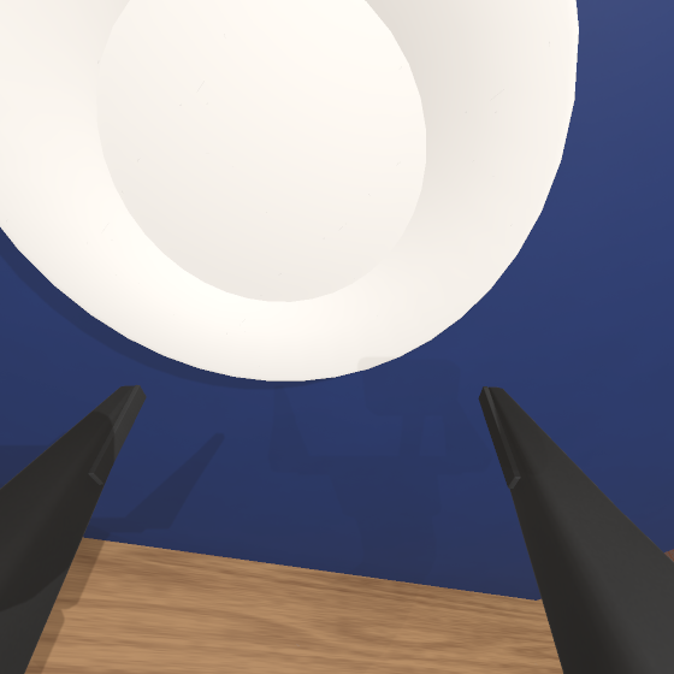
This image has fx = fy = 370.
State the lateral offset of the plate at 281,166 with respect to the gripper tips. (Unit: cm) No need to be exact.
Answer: Left 2cm
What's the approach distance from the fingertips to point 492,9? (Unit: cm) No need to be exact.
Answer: Approx. 9cm
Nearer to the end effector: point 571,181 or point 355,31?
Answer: Point 355,31
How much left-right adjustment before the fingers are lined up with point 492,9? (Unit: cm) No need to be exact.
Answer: Right 6cm
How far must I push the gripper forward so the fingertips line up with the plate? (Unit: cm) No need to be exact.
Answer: Approx. 10cm
